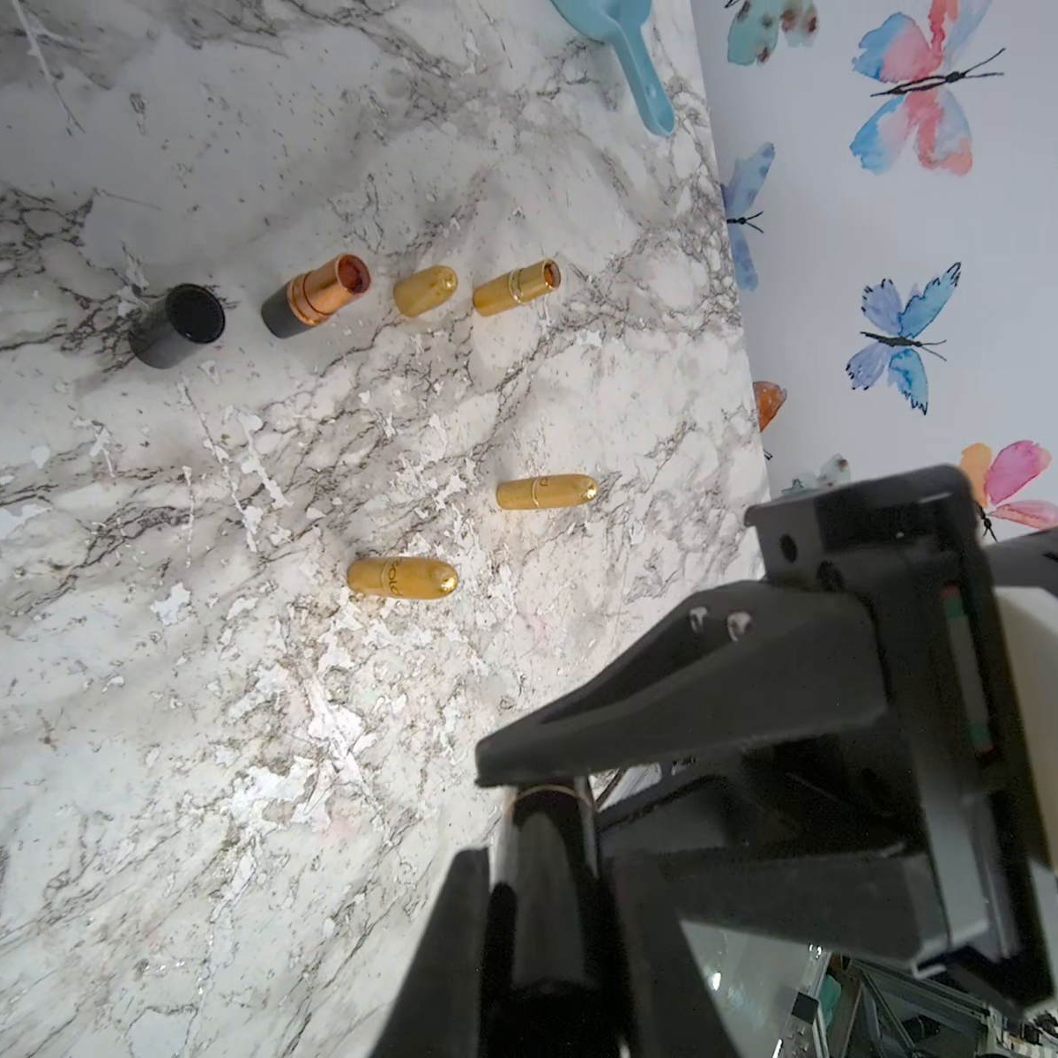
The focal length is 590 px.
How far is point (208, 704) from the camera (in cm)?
25.7
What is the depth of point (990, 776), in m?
0.104
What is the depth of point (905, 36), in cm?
56.2
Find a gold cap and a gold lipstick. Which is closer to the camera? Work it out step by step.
Gold cap: at (398, 578), depth: about 27.8 cm
Gold lipstick: at (516, 288), depth: about 34.7 cm
Compare the depths: 27.8 < 34.7
Closer: gold cap
